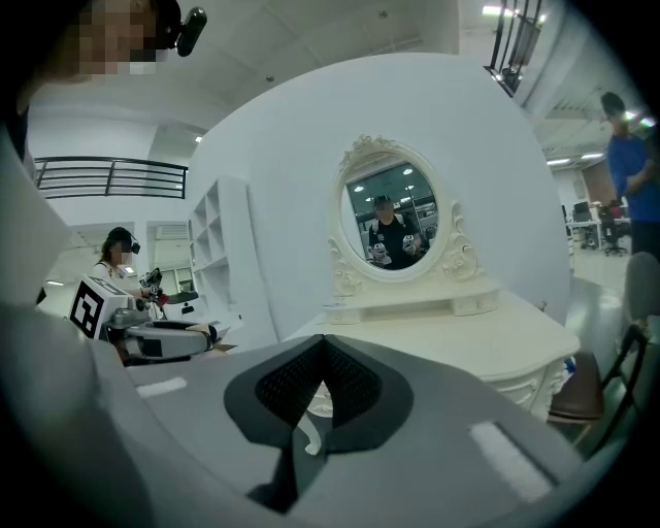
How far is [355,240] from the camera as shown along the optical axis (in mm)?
767

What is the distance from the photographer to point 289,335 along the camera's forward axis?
1.120 m

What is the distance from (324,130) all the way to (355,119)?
199mm

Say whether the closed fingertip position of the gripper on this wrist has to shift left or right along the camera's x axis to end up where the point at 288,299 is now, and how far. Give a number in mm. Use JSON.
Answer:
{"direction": "left", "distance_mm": 283}

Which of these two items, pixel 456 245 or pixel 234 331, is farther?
pixel 234 331

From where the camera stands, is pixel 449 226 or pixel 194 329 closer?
pixel 194 329

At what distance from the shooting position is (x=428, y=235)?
23.63 inches

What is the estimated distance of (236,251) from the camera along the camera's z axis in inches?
41.21

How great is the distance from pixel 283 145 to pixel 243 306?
1196mm

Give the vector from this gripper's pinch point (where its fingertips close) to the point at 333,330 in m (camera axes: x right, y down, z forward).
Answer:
(0.026, 0.252, 0.547)

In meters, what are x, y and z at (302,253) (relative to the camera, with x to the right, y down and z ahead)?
(-0.164, -0.051, 0.953)

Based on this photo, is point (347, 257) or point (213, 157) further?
point (213, 157)

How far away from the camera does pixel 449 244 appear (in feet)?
1.745

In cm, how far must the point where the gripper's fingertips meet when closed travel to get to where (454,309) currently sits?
60.1

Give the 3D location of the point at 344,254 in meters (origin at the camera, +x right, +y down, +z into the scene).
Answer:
(0.077, -0.036, 0.761)

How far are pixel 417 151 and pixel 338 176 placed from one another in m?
0.382

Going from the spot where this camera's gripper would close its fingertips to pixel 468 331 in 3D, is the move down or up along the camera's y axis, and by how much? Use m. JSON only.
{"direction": "down", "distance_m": 0.165}

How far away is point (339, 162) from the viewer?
2.461 ft

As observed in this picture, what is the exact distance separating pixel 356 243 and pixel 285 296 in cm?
64.7

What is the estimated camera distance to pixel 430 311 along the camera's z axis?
1.834ft

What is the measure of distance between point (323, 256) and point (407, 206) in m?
0.502

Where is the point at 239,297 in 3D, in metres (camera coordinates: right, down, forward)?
(-0.634, 0.256, 1.004)

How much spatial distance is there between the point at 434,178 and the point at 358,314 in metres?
0.655

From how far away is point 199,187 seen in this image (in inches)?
74.26

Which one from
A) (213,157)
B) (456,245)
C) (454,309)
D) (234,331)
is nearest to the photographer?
(454,309)

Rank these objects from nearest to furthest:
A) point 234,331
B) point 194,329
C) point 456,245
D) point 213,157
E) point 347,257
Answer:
point 194,329 → point 456,245 → point 347,257 → point 234,331 → point 213,157

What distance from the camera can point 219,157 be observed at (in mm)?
1525
